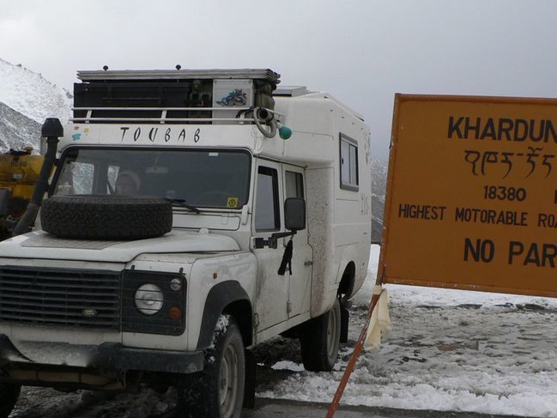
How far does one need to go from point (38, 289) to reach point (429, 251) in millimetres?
2581

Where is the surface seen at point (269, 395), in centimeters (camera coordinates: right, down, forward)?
(-8, 169, 694)

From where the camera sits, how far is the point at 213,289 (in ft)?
16.4

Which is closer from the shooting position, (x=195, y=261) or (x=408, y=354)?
(x=195, y=261)

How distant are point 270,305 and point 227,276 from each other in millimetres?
1098

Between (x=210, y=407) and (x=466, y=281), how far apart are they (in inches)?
74.6

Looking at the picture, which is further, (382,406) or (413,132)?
(382,406)

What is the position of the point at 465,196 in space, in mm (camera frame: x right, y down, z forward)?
(1271, -86, 5269)

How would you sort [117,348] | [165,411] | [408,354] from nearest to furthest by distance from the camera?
[117,348]
[165,411]
[408,354]

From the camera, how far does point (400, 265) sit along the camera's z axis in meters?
5.28

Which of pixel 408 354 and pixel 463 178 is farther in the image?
pixel 408 354

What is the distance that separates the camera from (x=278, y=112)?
6944mm

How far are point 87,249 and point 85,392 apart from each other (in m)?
2.47

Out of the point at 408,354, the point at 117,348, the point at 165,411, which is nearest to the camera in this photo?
the point at 117,348

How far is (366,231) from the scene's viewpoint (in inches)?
397

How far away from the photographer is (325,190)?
7588 mm

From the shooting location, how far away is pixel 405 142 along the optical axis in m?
5.30

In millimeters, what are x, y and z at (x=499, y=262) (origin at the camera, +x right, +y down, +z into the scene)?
(1481, 357, 5179)

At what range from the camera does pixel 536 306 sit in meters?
13.1

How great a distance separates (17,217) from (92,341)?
2.64 metres

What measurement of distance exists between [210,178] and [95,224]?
47.8 inches

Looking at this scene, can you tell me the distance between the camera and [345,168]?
8.48 metres

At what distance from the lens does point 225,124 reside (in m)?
6.41
